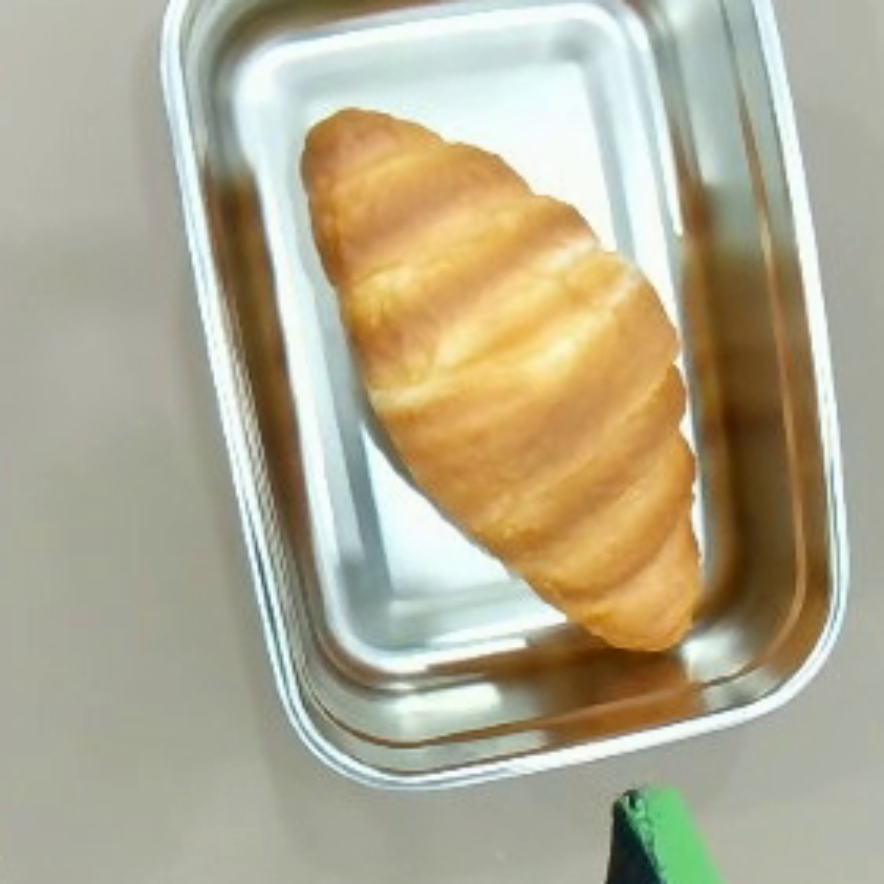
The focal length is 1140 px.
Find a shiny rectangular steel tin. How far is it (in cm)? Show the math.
Pixel: (577, 29)
Edge pixels: (210, 373), (815, 272)
Apparent size = sqrt((815 - 210)^2 + (373 - 272)^2) = 613 px
True size ≈ 14.0 cm
Depth = focal length * true size / apparent size = 1140 * 14.0 / 613 = 26.0 cm
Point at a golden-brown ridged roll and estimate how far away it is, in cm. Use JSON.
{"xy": [514, 347], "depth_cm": 24.9}
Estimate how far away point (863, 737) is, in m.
0.310
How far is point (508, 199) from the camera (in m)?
0.251
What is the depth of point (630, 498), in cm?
26.1
